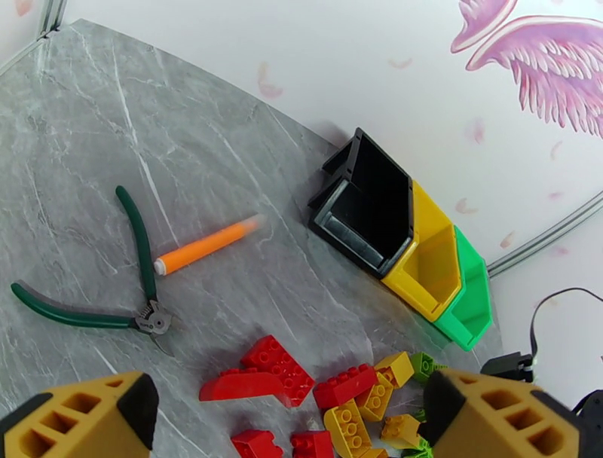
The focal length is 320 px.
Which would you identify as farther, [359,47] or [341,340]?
[359,47]

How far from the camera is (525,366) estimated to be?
0.174 m

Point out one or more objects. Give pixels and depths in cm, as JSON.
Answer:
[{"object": "red legos", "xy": [264, 368], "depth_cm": 24.7}, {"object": "orange marker", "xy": [208, 245], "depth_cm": 28.1}]

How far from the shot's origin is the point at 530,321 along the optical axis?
63.2cm

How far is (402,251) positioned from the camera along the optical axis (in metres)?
0.376

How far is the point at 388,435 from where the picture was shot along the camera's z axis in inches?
11.50

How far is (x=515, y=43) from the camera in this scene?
317mm

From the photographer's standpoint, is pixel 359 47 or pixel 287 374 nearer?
pixel 287 374

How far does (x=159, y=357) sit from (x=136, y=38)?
0.450 m

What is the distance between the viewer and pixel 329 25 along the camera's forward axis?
0.363 meters

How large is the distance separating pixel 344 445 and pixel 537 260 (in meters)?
0.779

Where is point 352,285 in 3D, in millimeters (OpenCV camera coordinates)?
(75, 62, 390)

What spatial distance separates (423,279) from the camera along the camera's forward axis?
1.567 feet

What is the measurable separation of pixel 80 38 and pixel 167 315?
1.362ft

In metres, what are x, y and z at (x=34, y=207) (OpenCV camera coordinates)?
(-0.222, -0.024, 0.199)

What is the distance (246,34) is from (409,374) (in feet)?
1.633

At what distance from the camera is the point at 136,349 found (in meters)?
0.210

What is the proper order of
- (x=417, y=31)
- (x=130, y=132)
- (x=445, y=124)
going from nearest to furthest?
(x=130, y=132) < (x=417, y=31) < (x=445, y=124)
